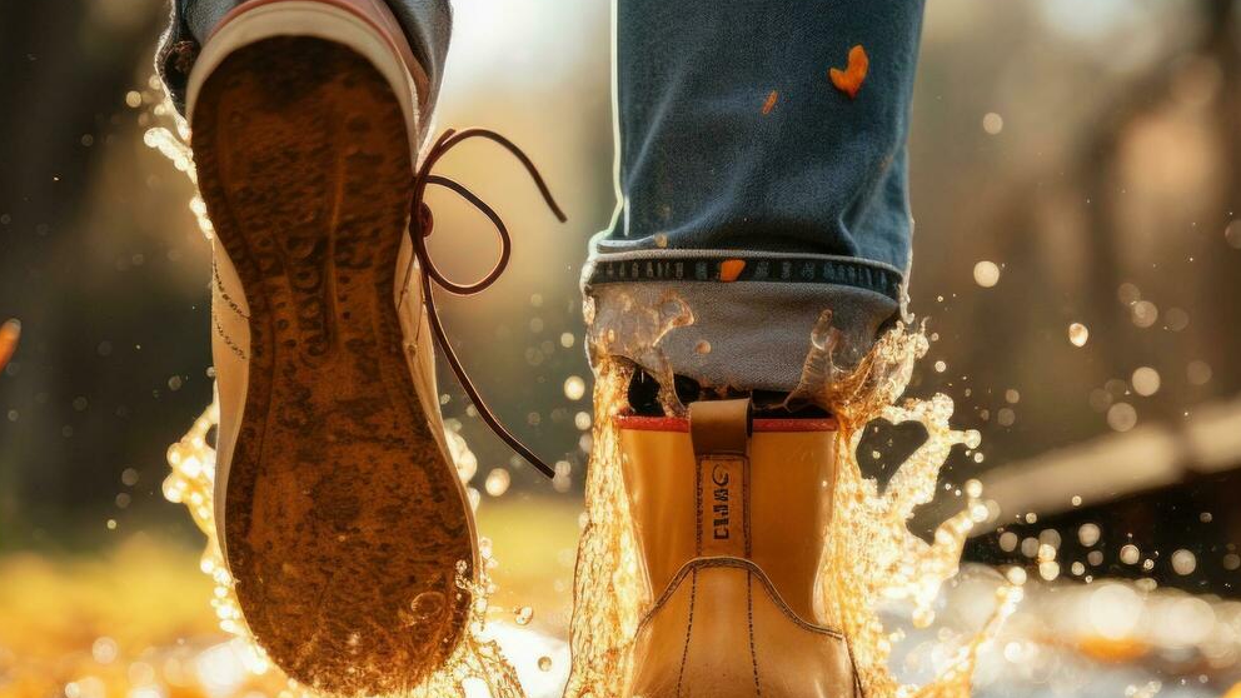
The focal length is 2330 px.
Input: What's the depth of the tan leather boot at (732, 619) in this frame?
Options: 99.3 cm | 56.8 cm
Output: 99.3 cm
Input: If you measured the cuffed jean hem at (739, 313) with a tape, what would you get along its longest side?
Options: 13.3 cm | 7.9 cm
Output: 13.3 cm
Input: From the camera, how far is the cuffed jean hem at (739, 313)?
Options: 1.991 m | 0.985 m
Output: 0.985 m
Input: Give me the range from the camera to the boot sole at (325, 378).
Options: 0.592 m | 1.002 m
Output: 1.002 m
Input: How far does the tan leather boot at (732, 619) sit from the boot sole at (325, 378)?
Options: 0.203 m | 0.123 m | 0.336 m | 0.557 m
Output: 0.203 m
